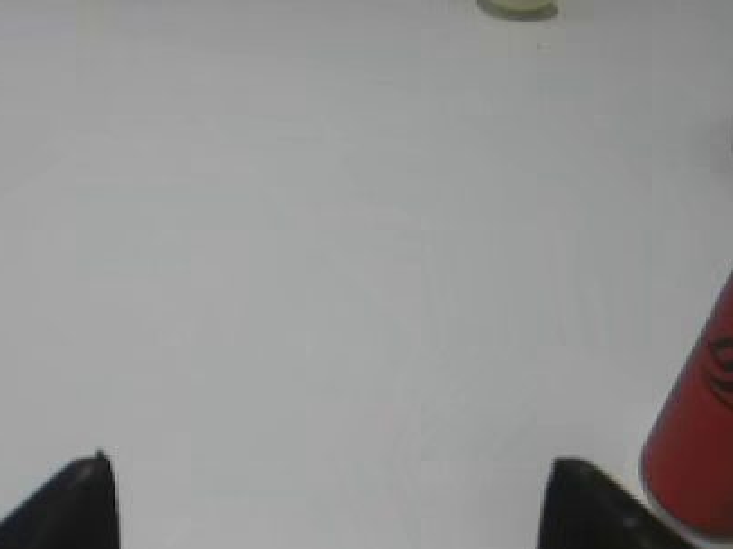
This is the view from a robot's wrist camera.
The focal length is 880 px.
Q1. In this picture, how far from the camera is the point at column 373, row 380?
A1. About 425 mm.

Q2. In this picture, how far from the camera is the point at column 31, row 4?
A2. About 656 mm.

Q3. In this picture, how far from the camera is the point at column 191, row 438?
A3. About 397 mm.

